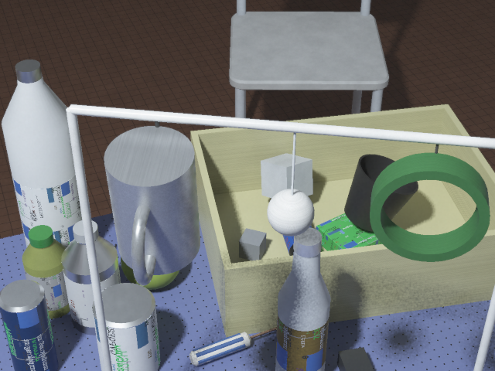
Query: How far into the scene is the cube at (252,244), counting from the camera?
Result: ~123 centimetres
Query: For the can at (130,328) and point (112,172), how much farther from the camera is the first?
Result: ~35 centimetres
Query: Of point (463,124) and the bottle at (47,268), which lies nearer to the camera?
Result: the bottle at (47,268)
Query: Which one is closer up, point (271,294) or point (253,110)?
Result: point (271,294)
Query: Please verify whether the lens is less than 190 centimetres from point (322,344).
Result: yep
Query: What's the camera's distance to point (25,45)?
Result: ~348 centimetres
